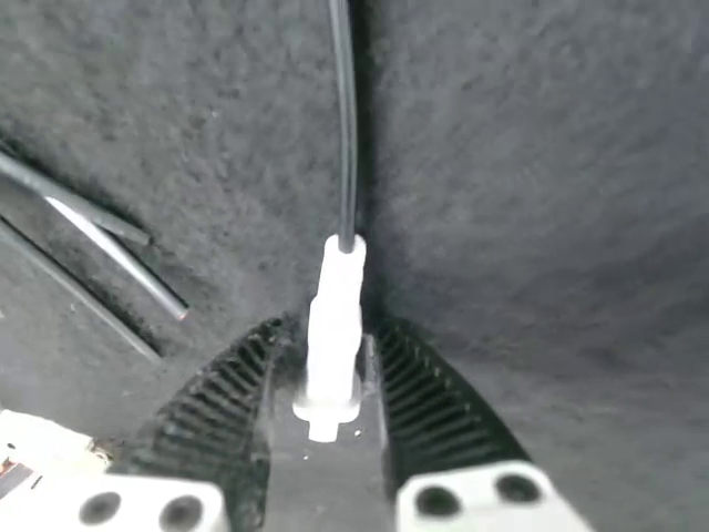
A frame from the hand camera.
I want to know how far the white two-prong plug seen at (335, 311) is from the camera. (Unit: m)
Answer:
About 0.103 meters from the camera.
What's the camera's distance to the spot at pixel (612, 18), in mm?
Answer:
I'd estimate 61 millimeters.
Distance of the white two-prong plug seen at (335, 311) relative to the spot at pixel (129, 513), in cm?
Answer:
approx 4.9 centimeters
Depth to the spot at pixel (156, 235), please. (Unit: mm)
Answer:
The depth is 122 millimeters.
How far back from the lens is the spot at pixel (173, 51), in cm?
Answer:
It's about 8.5 centimeters away.
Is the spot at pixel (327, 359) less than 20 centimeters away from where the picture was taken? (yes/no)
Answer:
yes
